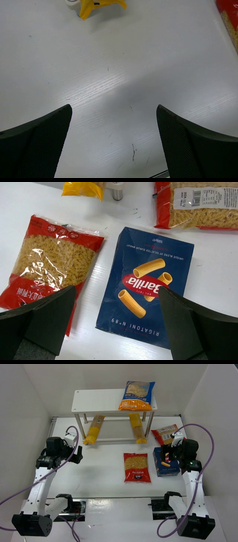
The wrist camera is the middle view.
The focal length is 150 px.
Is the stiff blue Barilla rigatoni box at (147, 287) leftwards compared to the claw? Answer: No
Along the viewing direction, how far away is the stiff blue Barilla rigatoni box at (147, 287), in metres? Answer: Its depth is about 0.266 m.
